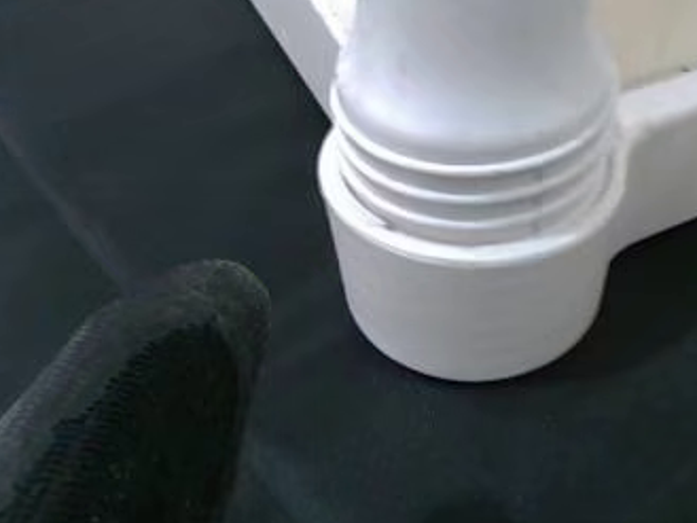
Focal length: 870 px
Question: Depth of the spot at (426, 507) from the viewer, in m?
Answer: It's about 0.155 m away.

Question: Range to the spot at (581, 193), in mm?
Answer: 141 mm or so.

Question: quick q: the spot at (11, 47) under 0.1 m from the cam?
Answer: no

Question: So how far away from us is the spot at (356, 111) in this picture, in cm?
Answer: Its depth is about 13.9 cm.

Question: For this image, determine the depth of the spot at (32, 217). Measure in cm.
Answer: It's roughly 21.8 cm from the lens.

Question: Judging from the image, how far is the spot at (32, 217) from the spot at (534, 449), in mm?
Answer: 131 mm or so.

